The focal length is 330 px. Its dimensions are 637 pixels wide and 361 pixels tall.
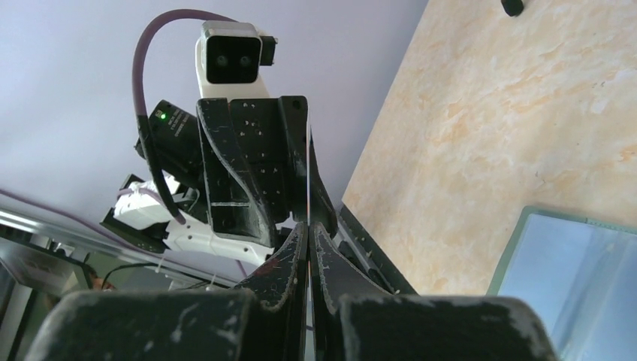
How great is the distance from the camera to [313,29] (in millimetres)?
786

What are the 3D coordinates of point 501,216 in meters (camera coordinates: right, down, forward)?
(0.182, 0.033, 0.321)

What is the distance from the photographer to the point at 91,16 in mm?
652

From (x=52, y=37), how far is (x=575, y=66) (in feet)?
2.858

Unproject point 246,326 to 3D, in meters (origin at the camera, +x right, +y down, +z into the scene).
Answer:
(-0.007, 0.015, 0.033)

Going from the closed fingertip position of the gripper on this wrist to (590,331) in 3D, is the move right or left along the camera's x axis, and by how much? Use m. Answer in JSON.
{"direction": "right", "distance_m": 0.180}

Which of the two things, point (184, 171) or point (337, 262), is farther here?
point (184, 171)

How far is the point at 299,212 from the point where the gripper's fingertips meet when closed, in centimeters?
8.8

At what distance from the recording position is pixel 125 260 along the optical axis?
0.789 metres

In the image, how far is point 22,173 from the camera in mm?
694

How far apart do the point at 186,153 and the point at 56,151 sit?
1.945ft

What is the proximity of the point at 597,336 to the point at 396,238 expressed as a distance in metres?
0.301

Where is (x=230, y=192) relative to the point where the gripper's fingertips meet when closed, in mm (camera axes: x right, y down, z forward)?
(-60, -14, 87)

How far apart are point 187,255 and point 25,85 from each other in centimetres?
50.0

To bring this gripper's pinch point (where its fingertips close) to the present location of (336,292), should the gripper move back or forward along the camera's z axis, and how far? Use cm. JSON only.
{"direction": "back", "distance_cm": 7.6}

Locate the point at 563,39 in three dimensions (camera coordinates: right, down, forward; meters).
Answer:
(0.250, -0.147, 0.329)

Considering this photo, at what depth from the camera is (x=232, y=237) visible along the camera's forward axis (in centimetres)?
22.9

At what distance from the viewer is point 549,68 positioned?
0.332m

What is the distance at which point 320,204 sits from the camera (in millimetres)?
202

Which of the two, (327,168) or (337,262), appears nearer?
(337,262)

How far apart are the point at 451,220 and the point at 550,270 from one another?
0.147m

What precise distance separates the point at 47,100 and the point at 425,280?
2.641 feet

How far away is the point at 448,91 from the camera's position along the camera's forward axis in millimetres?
510

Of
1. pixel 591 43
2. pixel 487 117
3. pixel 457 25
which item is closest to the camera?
pixel 591 43

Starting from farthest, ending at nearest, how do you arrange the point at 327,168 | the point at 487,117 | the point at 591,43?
the point at 327,168 > the point at 487,117 > the point at 591,43

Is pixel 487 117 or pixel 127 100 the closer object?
pixel 487 117

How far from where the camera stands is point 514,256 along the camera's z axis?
280mm
